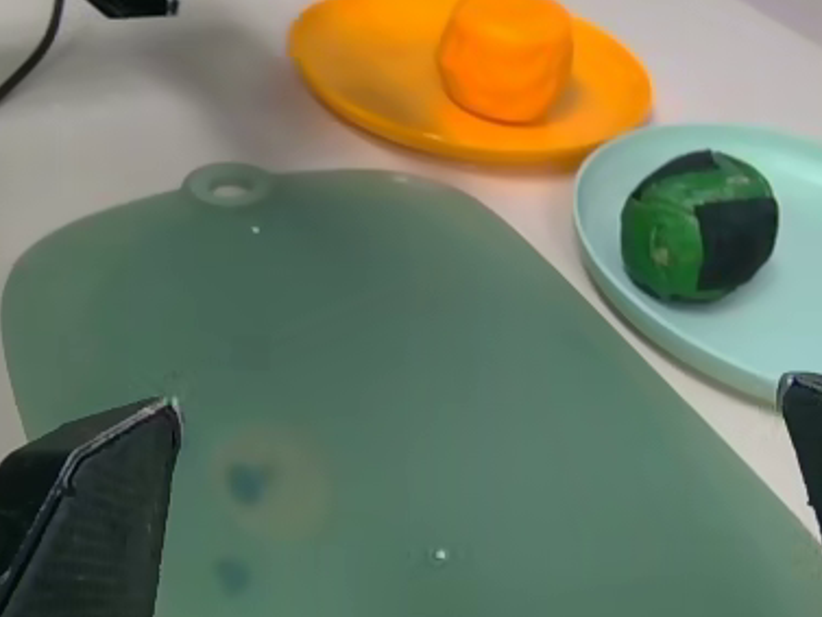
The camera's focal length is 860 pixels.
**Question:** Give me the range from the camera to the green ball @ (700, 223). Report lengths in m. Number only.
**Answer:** 0.331

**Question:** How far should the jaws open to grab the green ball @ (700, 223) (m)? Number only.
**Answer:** 0.063

